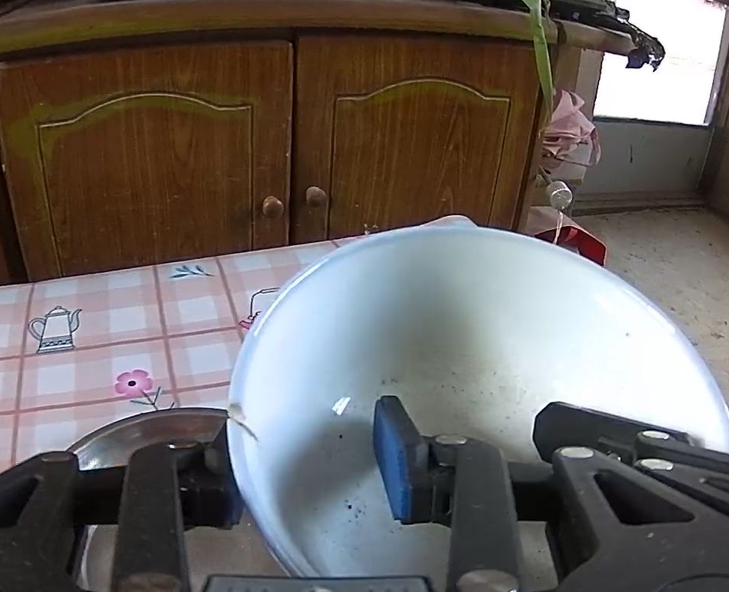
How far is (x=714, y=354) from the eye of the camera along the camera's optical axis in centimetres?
125.7

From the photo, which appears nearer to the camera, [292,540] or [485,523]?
[485,523]

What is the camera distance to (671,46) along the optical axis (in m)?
1.653

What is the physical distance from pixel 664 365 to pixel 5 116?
2.253 feet

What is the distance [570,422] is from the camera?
0.499 ft

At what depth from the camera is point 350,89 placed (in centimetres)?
69.1

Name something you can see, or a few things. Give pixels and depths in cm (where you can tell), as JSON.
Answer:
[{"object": "steel dish", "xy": [151, 438]}, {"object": "white bowl", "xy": [478, 346], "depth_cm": 17.7}, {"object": "wooden cabinet", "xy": [247, 146], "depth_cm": 68.7}]

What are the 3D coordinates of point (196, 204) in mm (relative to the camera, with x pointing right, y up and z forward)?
(-214, 117, 707)

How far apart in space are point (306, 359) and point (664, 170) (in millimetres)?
2149

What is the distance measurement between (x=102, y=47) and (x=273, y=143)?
245mm

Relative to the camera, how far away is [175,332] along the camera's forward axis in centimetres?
49.0

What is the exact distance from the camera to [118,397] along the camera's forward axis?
41.8 centimetres

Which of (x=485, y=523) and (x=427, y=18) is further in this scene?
(x=427, y=18)

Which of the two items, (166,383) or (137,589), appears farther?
(166,383)

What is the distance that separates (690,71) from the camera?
5.740 feet

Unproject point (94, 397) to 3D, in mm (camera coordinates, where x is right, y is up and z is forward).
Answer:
(-212, -82, 415)

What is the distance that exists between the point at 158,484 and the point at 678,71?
2183 mm

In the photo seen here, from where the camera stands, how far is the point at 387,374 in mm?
172
